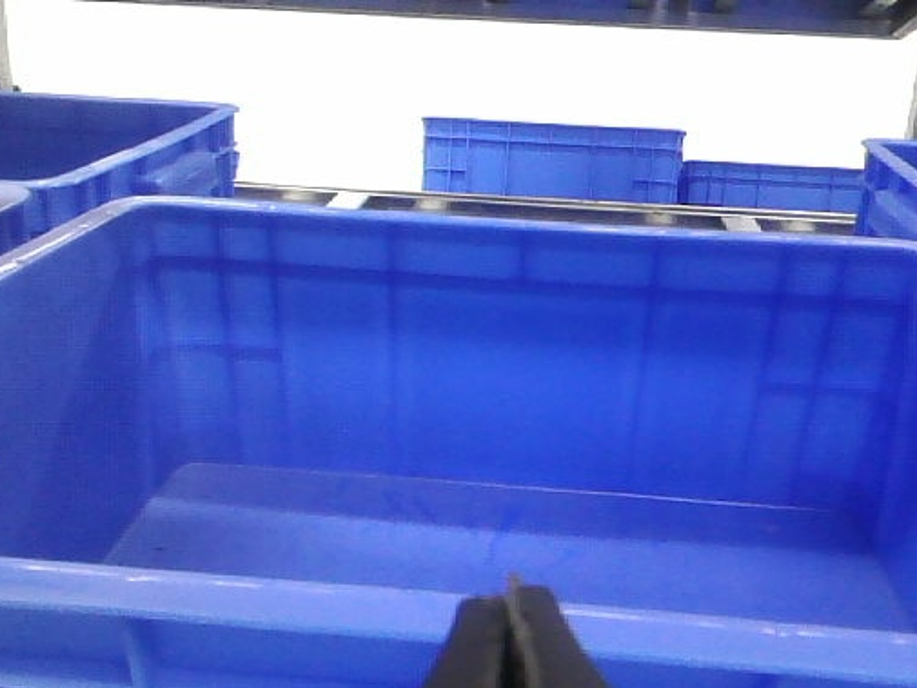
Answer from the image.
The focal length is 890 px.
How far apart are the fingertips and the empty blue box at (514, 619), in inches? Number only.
0.6

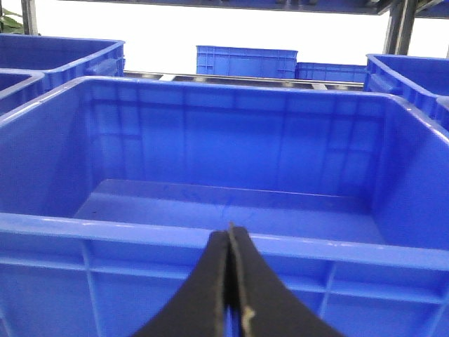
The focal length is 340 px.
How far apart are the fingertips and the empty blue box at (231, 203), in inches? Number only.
15.0

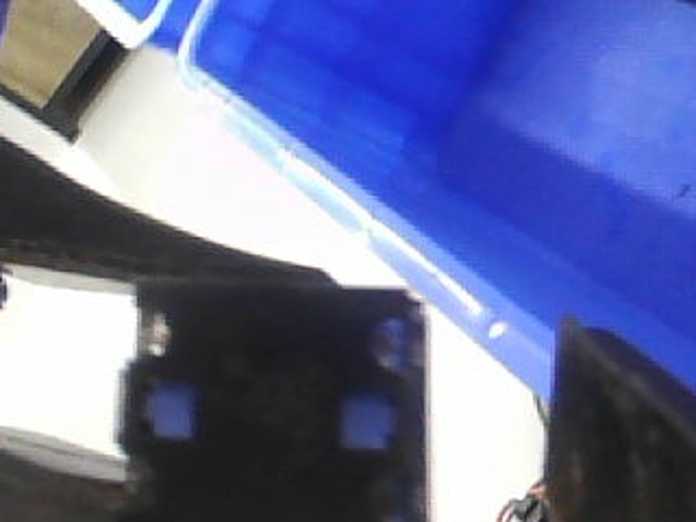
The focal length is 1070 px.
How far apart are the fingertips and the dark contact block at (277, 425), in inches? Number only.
0.1

